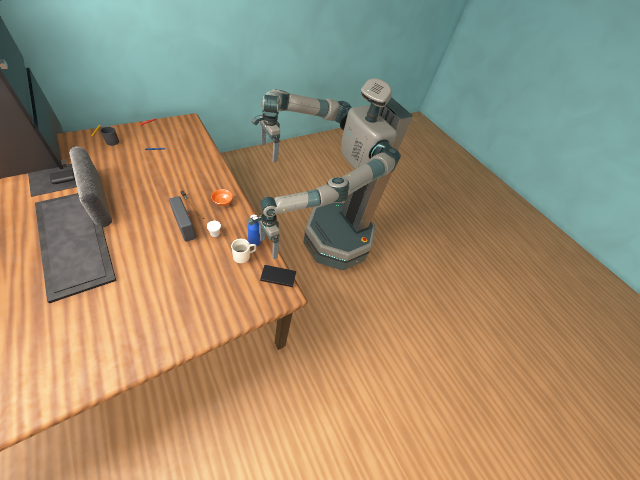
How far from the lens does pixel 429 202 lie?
327.0 cm

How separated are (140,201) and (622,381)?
3639mm

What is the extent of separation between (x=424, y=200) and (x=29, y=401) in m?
3.213

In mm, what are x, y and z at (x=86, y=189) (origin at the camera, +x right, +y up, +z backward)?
(-1121, 242, -1485)

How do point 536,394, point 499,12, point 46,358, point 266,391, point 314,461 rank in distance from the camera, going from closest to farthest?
point 46,358 < point 314,461 < point 266,391 < point 536,394 < point 499,12

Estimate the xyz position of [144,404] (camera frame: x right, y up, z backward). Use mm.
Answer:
(-1021, -957, -1800)

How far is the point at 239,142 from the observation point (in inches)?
127.64

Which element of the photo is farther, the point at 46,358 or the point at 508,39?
the point at 508,39

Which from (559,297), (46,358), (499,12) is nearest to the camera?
(46,358)

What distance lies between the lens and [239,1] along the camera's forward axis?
7.556ft

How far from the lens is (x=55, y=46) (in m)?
1.972

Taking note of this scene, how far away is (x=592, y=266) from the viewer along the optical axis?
3.081 meters

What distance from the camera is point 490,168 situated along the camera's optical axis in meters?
3.804

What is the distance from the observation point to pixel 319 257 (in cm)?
247.7

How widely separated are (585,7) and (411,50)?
1.513 meters

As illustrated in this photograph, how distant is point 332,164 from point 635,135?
2.653 m

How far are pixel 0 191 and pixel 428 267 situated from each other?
2.923m

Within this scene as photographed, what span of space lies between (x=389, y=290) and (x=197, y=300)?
1578 mm

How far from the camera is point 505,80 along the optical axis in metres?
3.340

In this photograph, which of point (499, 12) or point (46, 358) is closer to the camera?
point (46, 358)

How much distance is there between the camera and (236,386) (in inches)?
76.08

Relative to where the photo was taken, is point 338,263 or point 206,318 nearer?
point 206,318

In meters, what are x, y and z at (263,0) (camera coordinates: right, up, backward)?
(-0.434, 1.842, -2.379)
